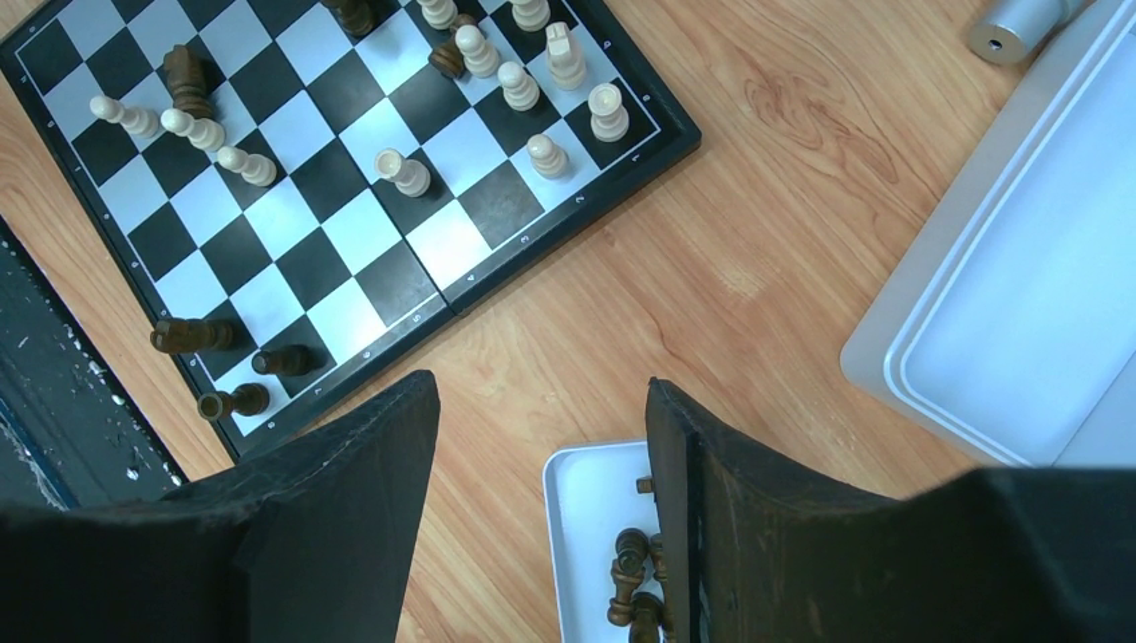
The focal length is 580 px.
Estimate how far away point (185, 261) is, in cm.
29.9
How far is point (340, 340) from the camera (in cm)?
28.6
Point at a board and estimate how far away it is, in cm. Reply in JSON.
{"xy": [332, 264], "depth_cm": 28.6}
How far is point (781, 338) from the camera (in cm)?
26.8
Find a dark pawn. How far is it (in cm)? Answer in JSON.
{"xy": [247, 402], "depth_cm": 28.0}
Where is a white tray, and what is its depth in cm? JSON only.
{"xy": [594, 503], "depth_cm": 28.1}
